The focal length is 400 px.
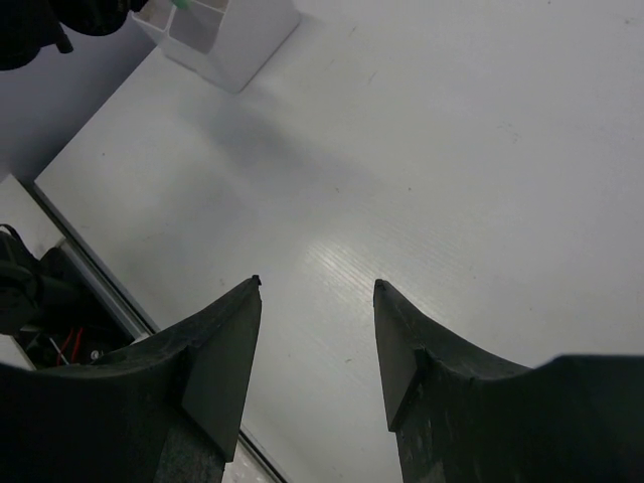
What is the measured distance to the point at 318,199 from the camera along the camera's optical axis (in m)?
0.429

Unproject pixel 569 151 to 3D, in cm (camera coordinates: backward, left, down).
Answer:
(-36.5, -22.2, -8.2)

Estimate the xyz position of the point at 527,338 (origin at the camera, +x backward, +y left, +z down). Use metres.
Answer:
(-0.320, -0.160, 0.081)

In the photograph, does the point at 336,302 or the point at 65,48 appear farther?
the point at 336,302

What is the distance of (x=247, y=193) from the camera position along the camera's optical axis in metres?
0.462

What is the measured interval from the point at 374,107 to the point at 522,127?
0.521ft

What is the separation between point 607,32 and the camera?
398 millimetres

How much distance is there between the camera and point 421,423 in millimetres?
72

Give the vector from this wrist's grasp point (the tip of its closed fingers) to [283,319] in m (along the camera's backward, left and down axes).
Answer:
(-0.242, 0.041, 0.061)

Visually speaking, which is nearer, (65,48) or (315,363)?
(65,48)

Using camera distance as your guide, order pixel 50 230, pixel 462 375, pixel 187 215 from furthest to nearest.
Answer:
1. pixel 50 230
2. pixel 187 215
3. pixel 462 375

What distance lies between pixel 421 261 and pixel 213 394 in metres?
0.299

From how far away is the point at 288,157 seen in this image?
1.521 feet

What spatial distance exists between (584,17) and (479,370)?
0.494 metres

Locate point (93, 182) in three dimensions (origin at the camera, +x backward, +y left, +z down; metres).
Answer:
(-0.553, 0.336, -0.079)

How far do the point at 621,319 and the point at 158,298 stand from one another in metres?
0.446

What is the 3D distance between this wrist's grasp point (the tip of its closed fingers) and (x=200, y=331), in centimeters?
6.1

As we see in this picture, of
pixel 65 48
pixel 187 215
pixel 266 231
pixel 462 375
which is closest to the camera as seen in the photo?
pixel 462 375

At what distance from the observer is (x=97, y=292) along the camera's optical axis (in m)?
0.470

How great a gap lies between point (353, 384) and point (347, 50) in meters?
0.396

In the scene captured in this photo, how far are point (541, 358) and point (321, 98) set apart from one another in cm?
36.3

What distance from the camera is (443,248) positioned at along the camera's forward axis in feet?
1.210

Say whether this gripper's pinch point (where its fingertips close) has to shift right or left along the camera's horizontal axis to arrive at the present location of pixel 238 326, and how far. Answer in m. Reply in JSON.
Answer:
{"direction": "left", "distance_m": 0.021}

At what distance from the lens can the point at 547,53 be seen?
41.0 cm

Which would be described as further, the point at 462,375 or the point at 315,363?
the point at 315,363

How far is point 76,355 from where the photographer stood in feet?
1.440

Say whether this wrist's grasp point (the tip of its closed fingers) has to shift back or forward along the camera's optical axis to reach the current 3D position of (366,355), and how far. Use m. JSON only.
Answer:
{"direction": "forward", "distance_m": 0.205}
